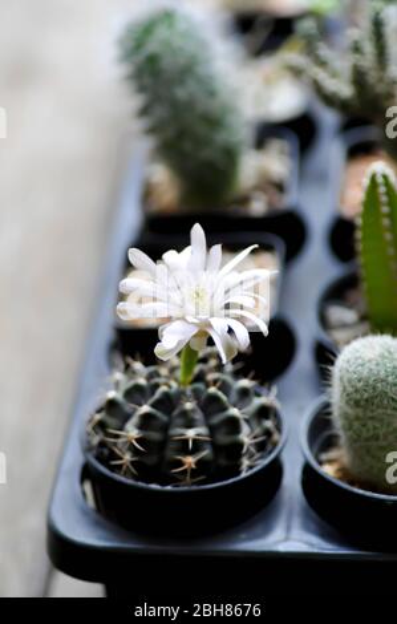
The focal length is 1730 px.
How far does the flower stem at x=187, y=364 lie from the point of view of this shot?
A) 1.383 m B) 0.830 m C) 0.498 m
C
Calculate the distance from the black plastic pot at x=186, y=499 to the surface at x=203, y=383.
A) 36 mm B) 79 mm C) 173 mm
A
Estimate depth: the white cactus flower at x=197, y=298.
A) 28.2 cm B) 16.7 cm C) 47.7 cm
C
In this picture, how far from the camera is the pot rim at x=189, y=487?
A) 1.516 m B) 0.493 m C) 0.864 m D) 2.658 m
B
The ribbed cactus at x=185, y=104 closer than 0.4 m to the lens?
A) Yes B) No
B
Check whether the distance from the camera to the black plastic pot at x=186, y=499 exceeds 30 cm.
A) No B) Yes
B
